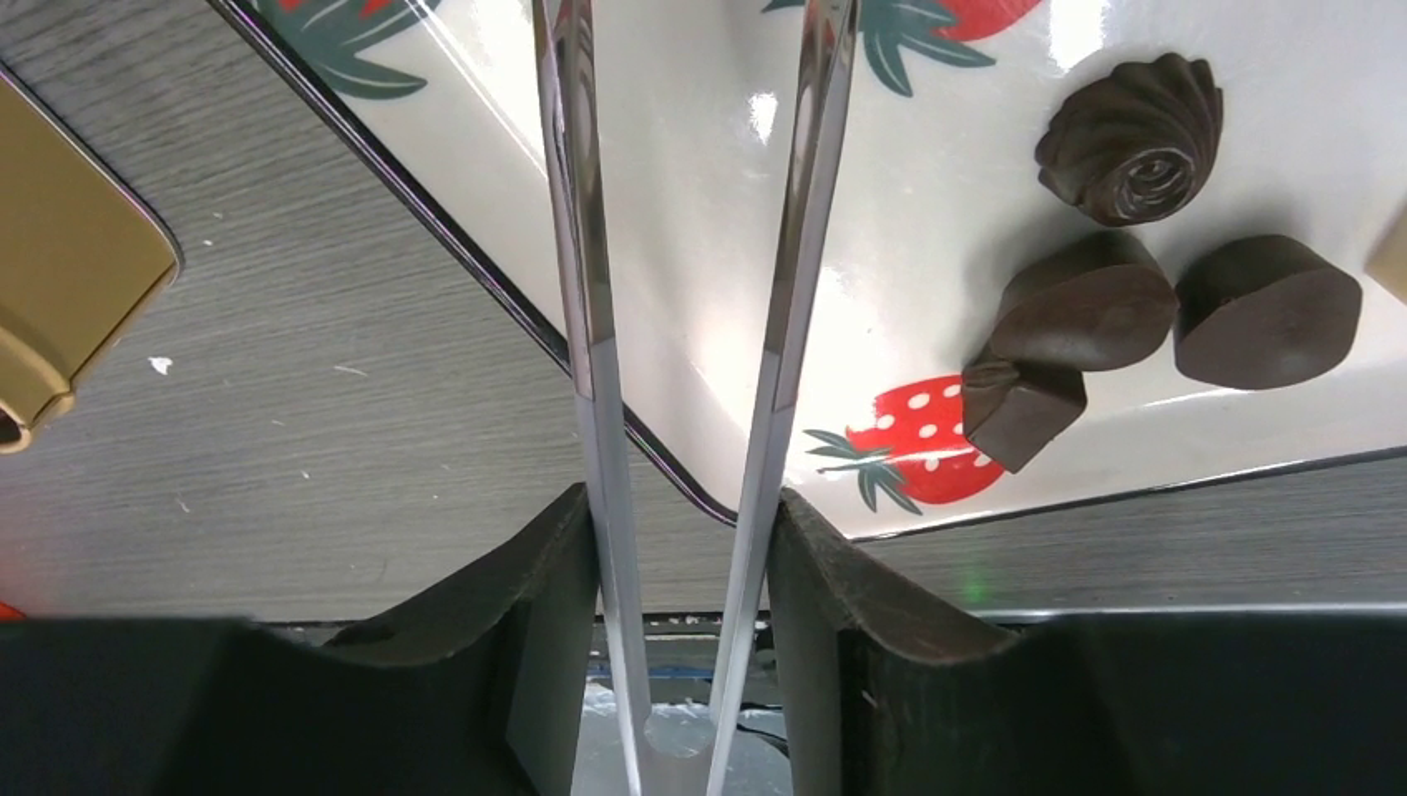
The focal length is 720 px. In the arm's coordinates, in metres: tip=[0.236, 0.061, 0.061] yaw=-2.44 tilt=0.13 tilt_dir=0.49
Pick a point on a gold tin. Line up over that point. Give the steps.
Gold tin: at (90, 261)
Spot straight below the gripper: (706, 331)
Error right in the image ≈ -0.139 m
Error up in the image ≈ 0.025 m
Image right, in the arm's axes = (cos(yaw), sin(yaw)) = (cos(-2.44), sin(-2.44)) = (-0.764, -0.645)
Image up, in the arm's axes = (-sin(yaw), cos(yaw)) = (0.645, -0.764)
Move = error right · image right + error up · image up = -0.139 · (-0.764, -0.645) + 0.025 · (0.645, -0.764) = (0.122, 0.071) m
Target = tip + move = (0.236, 0.061) + (0.122, 0.071) = (0.358, 0.132) m
Distance to move = √(0.122² + 0.071²) = 0.141 m
Already lined up (within 0.02 m)? 0.141 ≥ 0.02, so no
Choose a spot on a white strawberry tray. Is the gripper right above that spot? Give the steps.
White strawberry tray: at (969, 67)
Spot straight below the gripper: (706, 331)
Error right in the image ≈ 0.046 m
Error up in the image ≈ 0.070 m
Image right, in the arm's axes = (cos(yaw), sin(yaw)) = (cos(-2.44), sin(-2.44)) = (-0.764, -0.645)
Image up, in the arm's axes = (-sin(yaw), cos(yaw)) = (0.645, -0.764)
Move = error right · image right + error up · image up = 0.046 · (-0.764, -0.645) + 0.070 · (0.645, -0.764) = (0.010, -0.083) m
Target = tip + move = (0.236, 0.061) + (0.010, -0.083) = (0.246, -0.022) m
Distance to move = √(0.010² + (-0.083)²) = 0.084 m
Lined up (within 0.02 m)? 0.084 ≥ 0.02, so no
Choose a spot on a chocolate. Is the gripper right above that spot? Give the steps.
Chocolate: at (1268, 322)
Spot straight below the gripper: (706, 331)
Error right in the image ≈ 0.112 m
Error up in the image ≈ 0.031 m
Image right, in the arm's axes = (cos(yaw), sin(yaw)) = (cos(-2.44), sin(-2.44)) = (-0.764, -0.645)
Image up, in the arm's axes = (-sin(yaw), cos(yaw)) = (0.645, -0.764)
Move = error right · image right + error up · image up = 0.112 · (-0.764, -0.645) + 0.031 · (0.645, -0.764) = (-0.066, -0.096) m
Target = tip + move = (0.236, 0.061) + (-0.066, -0.096) = (0.170, -0.035) m
Distance to move = √((-0.066)² + (-0.096)²) = 0.116 m
Lined up (within 0.02 m)? 0.116 ≥ 0.02, so no
